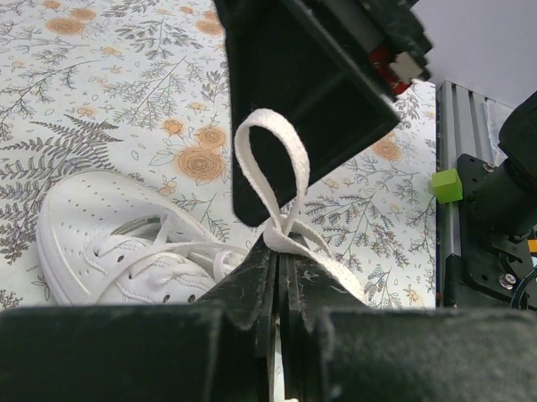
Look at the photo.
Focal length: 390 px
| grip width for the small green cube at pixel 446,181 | 3 cm |
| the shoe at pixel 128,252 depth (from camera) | 19 cm |
